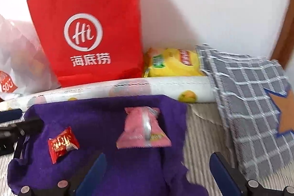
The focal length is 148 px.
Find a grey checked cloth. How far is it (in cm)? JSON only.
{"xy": [251, 100], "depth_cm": 28.0}
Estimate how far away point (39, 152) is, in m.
0.232
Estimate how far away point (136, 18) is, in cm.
21.1
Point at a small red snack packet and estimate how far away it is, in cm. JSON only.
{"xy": [63, 143], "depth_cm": 22.8}
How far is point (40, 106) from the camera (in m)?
0.269
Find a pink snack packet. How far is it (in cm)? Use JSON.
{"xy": [142, 129], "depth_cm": 22.1}
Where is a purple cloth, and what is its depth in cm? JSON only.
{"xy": [122, 177], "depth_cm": 22.0}
